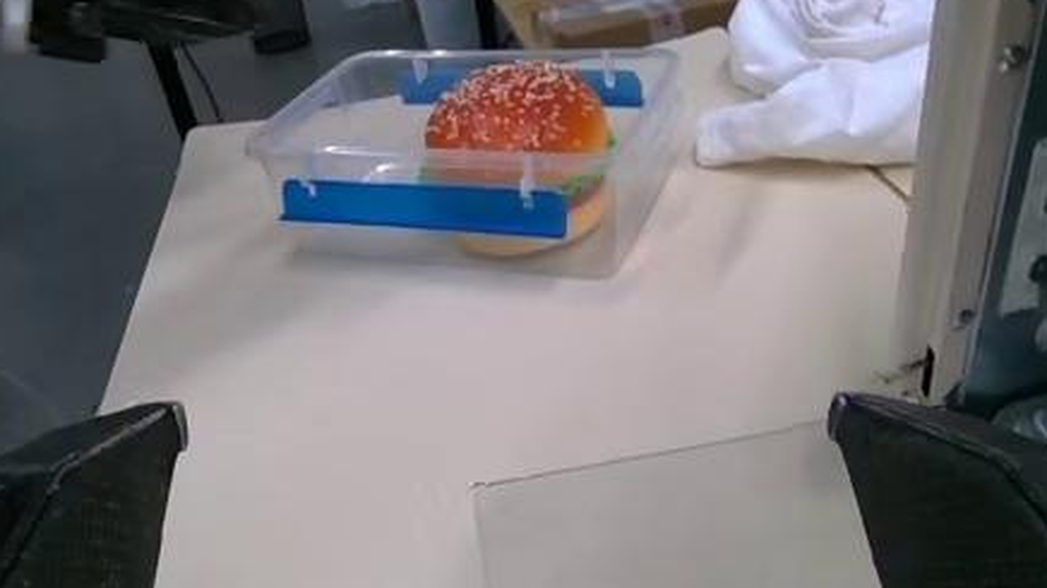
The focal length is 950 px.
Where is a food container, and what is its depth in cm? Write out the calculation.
Location: (344, 152)
Edges: (265, 166), (671, 162)
Size in pixels = sqrt((671 - 265)**2 + (166 - 162)**2) = 406 px
Physical size ~ 20.4 cm
Depth = focal length * physical size / size in pixels = 950 * 20.4 / 406 = 47.7 cm
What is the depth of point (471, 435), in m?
0.379
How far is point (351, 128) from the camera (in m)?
0.541
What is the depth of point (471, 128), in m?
0.442
